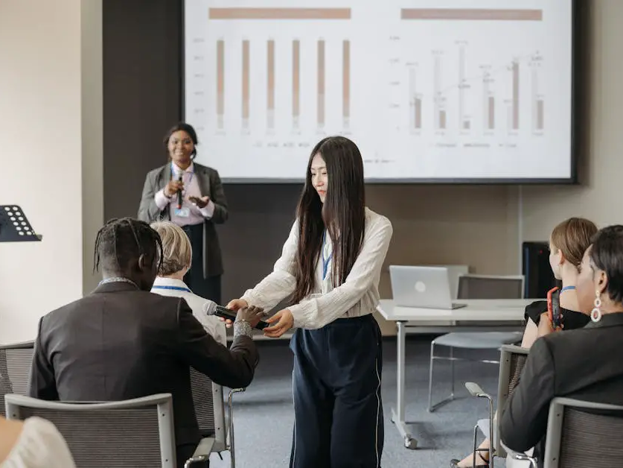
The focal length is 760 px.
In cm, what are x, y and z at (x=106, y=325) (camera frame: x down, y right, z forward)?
(22, -49, 181)

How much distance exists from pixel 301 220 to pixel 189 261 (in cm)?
40

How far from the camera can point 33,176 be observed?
473 centimetres

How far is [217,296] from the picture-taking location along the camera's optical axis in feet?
16.8

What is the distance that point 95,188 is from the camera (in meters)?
5.08

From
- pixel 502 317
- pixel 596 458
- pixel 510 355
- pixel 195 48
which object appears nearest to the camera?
pixel 596 458

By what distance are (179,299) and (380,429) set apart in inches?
41.5

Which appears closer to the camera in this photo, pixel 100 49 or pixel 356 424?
pixel 356 424

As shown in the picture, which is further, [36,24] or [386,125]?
[386,125]

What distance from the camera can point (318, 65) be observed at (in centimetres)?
570

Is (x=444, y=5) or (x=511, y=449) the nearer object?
(x=511, y=449)

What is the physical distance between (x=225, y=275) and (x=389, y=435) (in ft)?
8.84

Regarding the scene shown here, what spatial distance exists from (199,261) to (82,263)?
721 millimetres

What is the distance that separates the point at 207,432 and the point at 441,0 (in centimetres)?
432

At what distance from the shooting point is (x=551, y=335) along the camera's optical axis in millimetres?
1731

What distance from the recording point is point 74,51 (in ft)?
15.6

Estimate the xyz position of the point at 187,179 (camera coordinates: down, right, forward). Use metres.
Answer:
(-0.35, -0.78, 4.84)

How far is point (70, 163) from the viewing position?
4760 millimetres

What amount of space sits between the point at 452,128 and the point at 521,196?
116 cm

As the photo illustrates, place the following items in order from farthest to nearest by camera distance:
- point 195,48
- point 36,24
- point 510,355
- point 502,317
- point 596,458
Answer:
1. point 195,48
2. point 36,24
3. point 502,317
4. point 510,355
5. point 596,458

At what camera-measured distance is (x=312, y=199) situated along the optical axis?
259cm

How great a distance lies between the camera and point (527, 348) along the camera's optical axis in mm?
2307

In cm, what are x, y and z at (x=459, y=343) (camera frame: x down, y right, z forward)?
(65, 88, 450)
